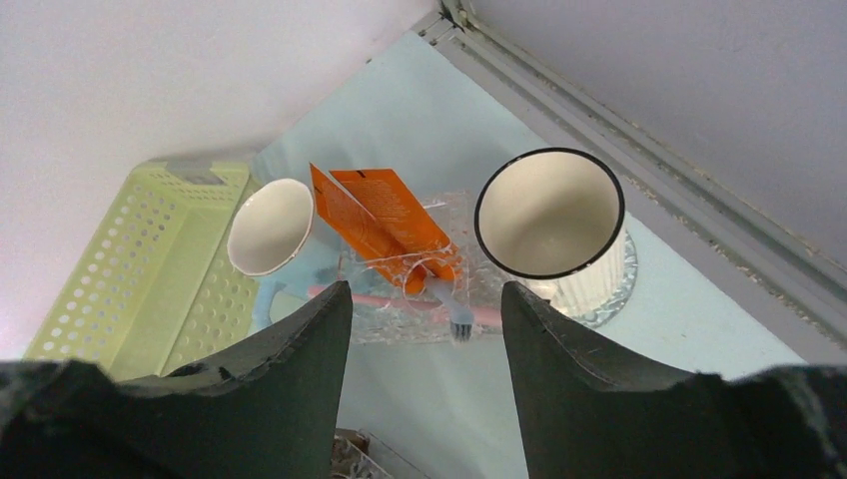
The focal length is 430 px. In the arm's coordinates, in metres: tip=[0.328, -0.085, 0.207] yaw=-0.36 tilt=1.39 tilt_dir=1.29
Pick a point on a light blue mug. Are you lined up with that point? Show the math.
Light blue mug: at (281, 243)
Going straight down, the gripper lands at: (543, 383)
Error right in the image ≈ -0.183 m
Error up in the image ≈ 0.109 m
Image right, in the arm's axes = (cos(yaw), sin(yaw)) = (cos(-0.36), sin(-0.36)) = (0.936, -0.352)
Image up, in the arm's axes = (-sin(yaw), cos(yaw)) = (0.352, 0.936)
Move = error right · image right + error up · image up = -0.183 · (0.936, -0.352) + 0.109 · (0.352, 0.936) = (-0.133, 0.166) m
Goal = tip + move = (0.328, -0.085) + (-0.133, 0.166) = (0.195, 0.081) m
Length of the move = √((-0.133)² + 0.166²) = 0.213 m
Lined up (within 0.02 m)? 0.213 ≥ 0.02, so no
